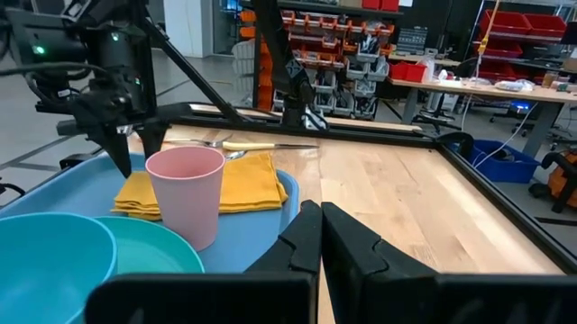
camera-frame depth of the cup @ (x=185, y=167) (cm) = 36.4
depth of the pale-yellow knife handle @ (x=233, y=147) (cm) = 62.7
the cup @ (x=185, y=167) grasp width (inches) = 2.7
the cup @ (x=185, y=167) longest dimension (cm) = 10.3
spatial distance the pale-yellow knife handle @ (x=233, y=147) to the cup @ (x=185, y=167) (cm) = 26.6
